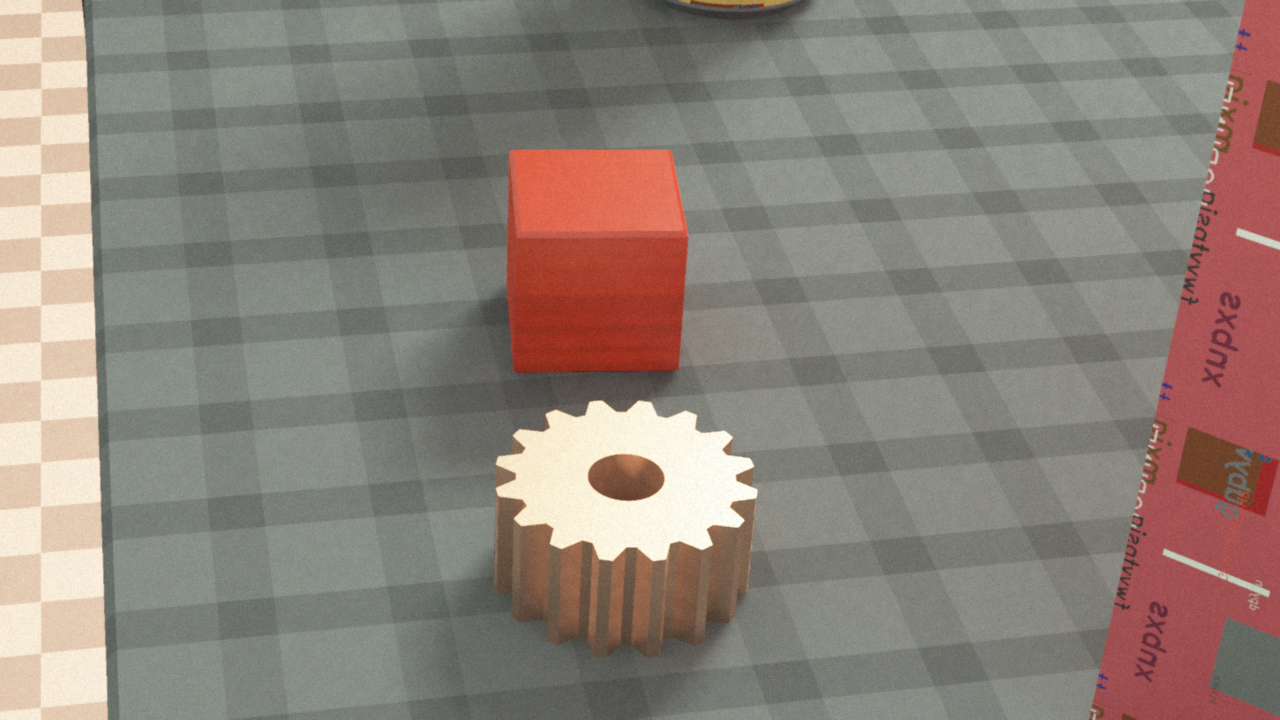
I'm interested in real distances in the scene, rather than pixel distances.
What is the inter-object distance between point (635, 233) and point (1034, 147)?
140 millimetres

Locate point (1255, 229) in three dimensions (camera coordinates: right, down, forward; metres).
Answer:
(0.085, -0.018, 0.325)

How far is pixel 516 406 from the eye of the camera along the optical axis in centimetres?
45.2

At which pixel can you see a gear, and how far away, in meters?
[623, 528], 0.389 meters

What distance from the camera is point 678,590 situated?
39.3 centimetres

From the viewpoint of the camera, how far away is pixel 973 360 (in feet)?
1.551

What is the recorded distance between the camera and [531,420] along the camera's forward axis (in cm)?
44.9

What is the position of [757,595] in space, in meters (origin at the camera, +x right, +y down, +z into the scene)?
(0.021, 0.041, 0.410)

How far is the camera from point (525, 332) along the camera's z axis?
45.5 cm

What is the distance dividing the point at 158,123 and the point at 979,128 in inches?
7.49

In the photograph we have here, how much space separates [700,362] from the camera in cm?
46.7

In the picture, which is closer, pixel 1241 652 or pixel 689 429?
pixel 1241 652

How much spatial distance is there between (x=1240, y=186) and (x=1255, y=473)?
0.046 meters

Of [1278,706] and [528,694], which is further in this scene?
[528,694]

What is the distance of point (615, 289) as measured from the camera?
0.451m

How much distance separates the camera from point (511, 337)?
466mm

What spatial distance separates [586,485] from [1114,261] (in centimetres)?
16.1

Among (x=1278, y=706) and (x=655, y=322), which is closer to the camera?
(x=1278, y=706)
